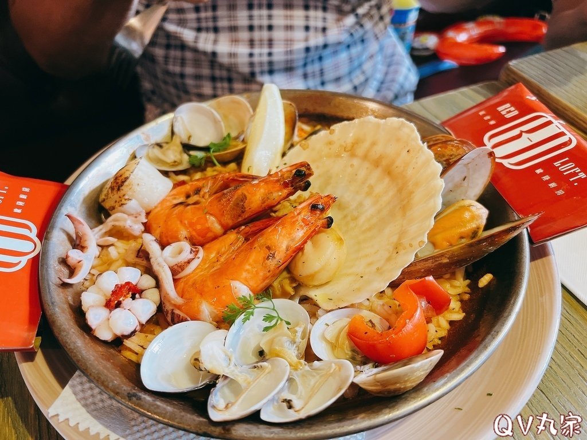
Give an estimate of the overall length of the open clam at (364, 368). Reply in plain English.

I'd say 55 millimeters.

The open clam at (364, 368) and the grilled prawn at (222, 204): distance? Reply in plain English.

Roughly 116 millimeters.

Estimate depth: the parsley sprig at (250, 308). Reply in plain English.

The parsley sprig at (250, 308) sits about 265 millimeters away.

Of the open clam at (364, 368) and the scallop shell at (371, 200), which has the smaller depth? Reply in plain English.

The open clam sits closer.

